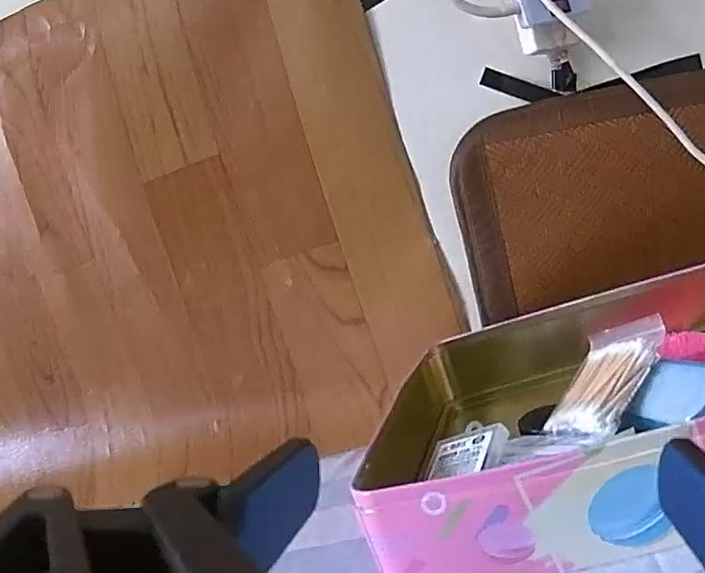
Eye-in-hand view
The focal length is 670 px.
**Say which is more distant from the camera: point [233, 567] or point [334, 188].**
point [334, 188]

**Can you tell if point [194, 90] is closer to the camera than point [646, 472]? Write 1 for yes and 0 for no.**
0

**How far away does point [2, 147] sit from the point where this was shot, in centimetres?**
63.1 cm

**how far away is point [194, 90] from point [2, 147]
Measure in centimetres.**
22.9 cm

**Estimate the distance between the camera and point [426, 344]. Measure in centimetres.**
59.7 cm

**Point [583, 204] — depth, in centimetres?**
54.1 cm

